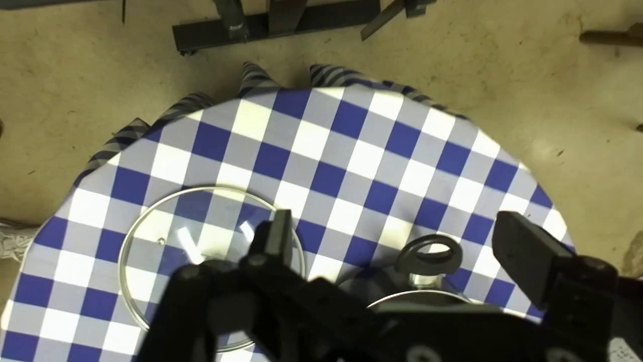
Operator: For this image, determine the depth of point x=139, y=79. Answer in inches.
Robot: 42.8 in
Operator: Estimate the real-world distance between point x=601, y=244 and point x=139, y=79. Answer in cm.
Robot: 173.3 cm
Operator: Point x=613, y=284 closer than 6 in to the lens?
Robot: yep
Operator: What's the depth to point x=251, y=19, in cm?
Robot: 102.4 cm
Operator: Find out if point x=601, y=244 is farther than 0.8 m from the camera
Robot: yep
